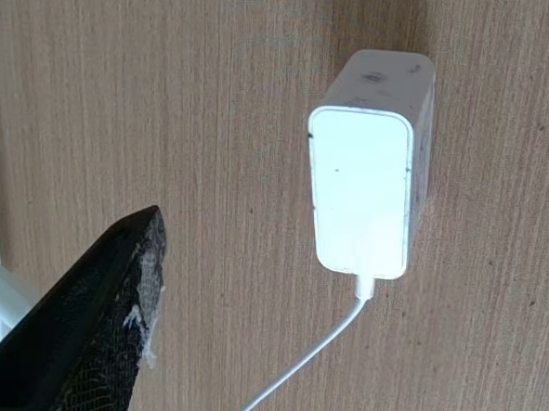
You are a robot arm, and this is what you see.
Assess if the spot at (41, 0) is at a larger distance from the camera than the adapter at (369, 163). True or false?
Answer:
true
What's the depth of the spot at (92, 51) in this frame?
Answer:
0.252 metres
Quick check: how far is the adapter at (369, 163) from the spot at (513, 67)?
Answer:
0.071 metres
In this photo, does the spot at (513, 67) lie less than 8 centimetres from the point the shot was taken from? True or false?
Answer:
false
